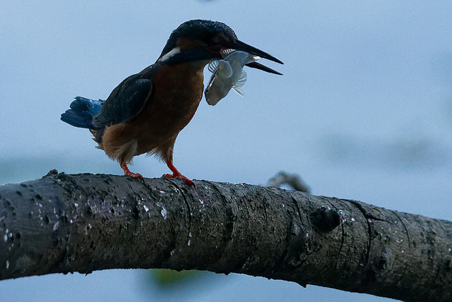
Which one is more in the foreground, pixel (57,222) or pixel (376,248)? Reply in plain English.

Pixel (57,222), by the look of it.

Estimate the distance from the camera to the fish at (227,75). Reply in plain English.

55.3cm.

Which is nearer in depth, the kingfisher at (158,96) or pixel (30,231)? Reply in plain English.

Going with pixel (30,231).

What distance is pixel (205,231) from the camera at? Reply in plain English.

Its depth is about 46.9cm.

